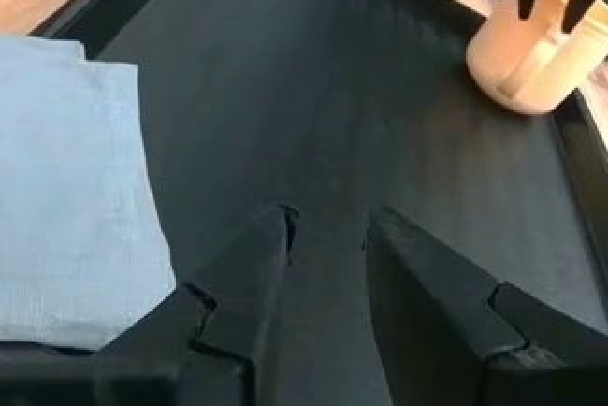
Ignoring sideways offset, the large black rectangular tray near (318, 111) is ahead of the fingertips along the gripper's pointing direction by 0.234 m.
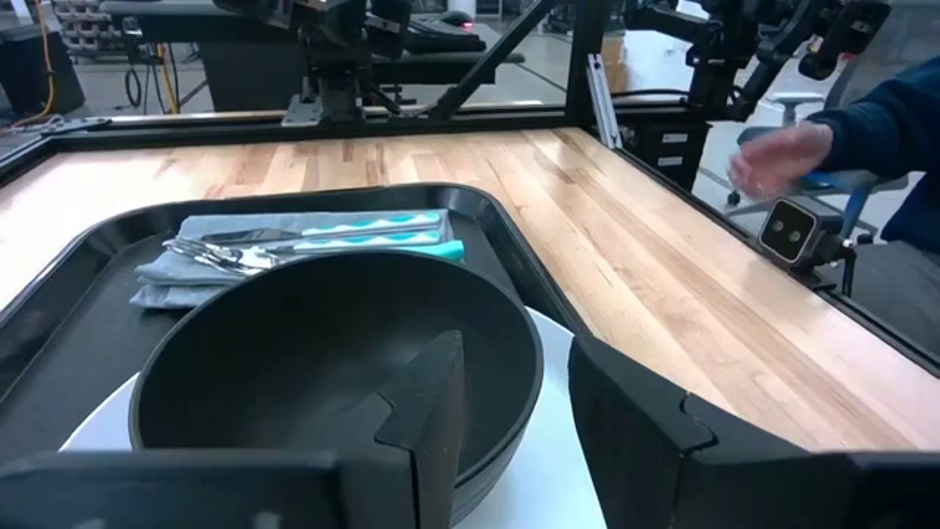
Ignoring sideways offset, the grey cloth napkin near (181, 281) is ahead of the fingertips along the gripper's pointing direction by 0.224 m.
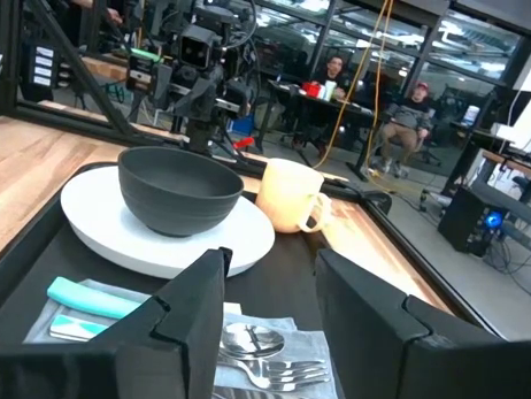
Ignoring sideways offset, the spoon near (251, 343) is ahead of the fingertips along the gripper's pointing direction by 0.162 m.
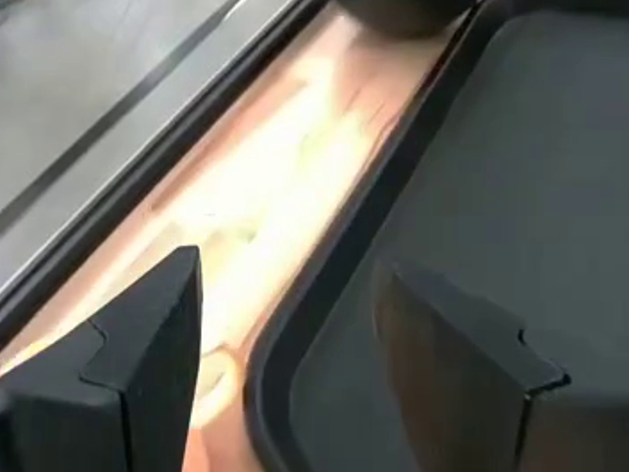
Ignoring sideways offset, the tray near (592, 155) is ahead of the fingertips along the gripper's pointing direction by 0.261 m.
